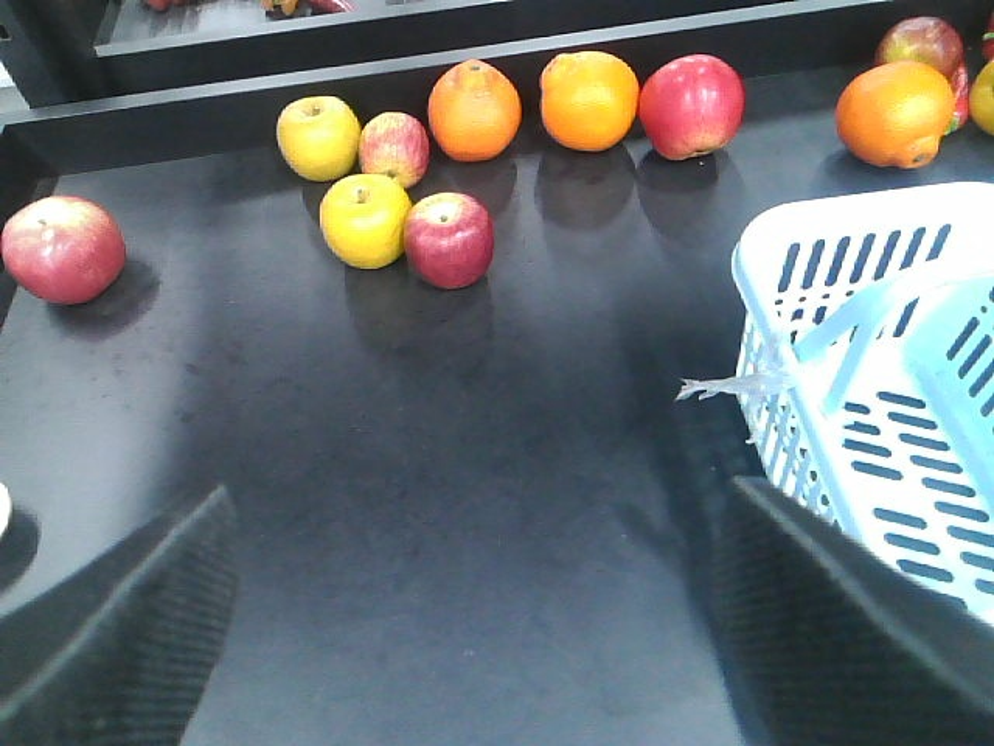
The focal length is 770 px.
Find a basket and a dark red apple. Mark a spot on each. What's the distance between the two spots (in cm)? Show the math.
Basket: pixel (875, 415), depth ≈ 54.1 cm
Dark red apple: pixel (446, 226), depth ≈ 61.3 cm
Gap across the image ≈ 33.3 cm
Depth gap = 61.3 - 54.1 = 7.2 cm
Straight-line distance = √(gap across the image² + depth gap²) = √(33.3² + 7.2²) = 34.1 cm
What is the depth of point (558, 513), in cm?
51.7
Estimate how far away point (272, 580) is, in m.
0.502
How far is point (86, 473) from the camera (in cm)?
56.6
